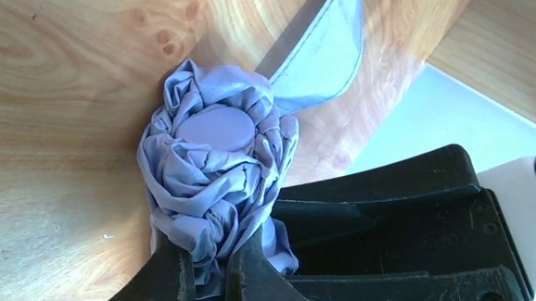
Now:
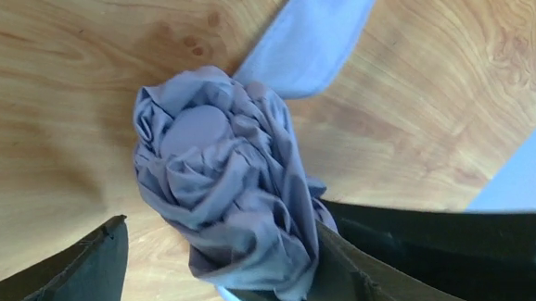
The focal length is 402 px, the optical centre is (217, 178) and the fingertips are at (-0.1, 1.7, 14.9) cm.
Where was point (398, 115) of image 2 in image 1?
[313, 113]
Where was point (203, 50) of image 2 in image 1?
[174, 48]
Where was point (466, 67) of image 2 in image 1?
[365, 67]
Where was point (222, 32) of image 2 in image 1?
[196, 27]
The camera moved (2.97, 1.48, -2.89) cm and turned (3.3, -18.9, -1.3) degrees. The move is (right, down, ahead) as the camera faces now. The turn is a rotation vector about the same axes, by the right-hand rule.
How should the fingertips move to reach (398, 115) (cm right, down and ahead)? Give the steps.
Match in image 1: (313, 113)
Lens distortion: small
Without the rotation = (313, 113) rotated by (-3.3, 18.9, 1.3) degrees = (471, 133)
Shift in x = 471 − 398 = 73 px
Pixels from centre = 471 − 217 = 254 px
Depth = (focal length × move right − pixels from centre × move ahead) ÷ shift = (402 × 2.97 − 254 × (-2.89)) ÷ 73 = (1193.94 − (-734.06)) ÷ 73 = 1928 ÷ 73 = 26.4 cm
Right of the camera = (x − centre x) × depth ÷ focal length = (398 − 217) × 26.4 ÷ 402 = 11.9 cm
Down from the camera = (y − centre y) × depth ÷ focal length = (115 − 178) × 26.4 ÷ 402 = -4.1 cm
Offset = (right, down, depth) − fingertips = (11.9, -4.1, 26.4) − (-0.1, 1.7, 14.9) = (12.0, -5.8, 11.5) cm
Between the fingers? no
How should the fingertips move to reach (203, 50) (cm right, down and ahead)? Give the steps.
Match in image 1: (174, 48)
Lens distortion: small
Without the rotation = (174, 48) rotated by (-3.3, 18.9, 1.3) degrees = (311, 72)
Shift in x = 311 − 203 = 108 px
Pixels from centre = 311 − 217 = 94 px
Depth = (focal length × move right − pixels from centre × move ahead) ÷ shift = (402 × 2.97 − 94 × (-2.89)) ÷ 108 = (1193.94 − (-271.66)) ÷ 108 = 1465.6 ÷ 108 = 13.6 cm
Right of the camera = (x − centre x) × depth ÷ focal length = (203 − 217) × 13.6 ÷ 402 = -0.5 cm
Down from the camera = (y − centre y) × depth ÷ focal length = (50 − 178) × 13.6 ÷ 402 = -4.3 cm
Offset = (right, down, depth) − fingertips = (-0.5, -4.3, 13.6) − (-0.1, 1.7, 14.9) = (-0.4, -6.0, -1.3) cm
Between the fingers? no
